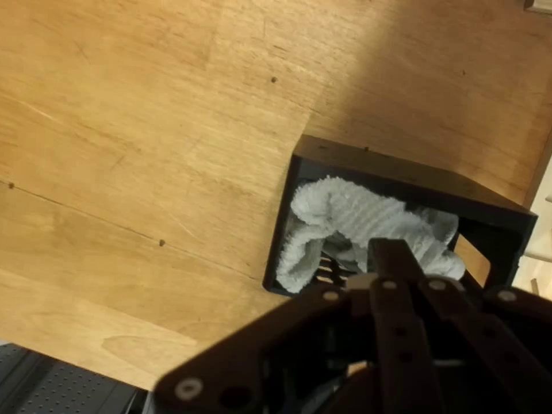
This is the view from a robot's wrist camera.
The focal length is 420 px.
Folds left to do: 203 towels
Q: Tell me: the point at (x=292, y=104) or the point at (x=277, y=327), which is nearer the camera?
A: The point at (x=277, y=327).
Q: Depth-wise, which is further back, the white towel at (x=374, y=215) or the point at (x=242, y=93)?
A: The point at (x=242, y=93).
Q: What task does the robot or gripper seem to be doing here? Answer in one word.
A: Grasping
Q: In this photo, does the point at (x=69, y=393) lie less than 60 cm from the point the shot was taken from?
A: No.
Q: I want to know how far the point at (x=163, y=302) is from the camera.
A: 39.3 cm.
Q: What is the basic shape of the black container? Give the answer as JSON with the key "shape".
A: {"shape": "rectangular"}
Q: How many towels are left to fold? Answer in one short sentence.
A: There are 203 towels left to fold.
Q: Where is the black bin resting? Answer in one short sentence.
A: The black bin is resting on a wooden surface.
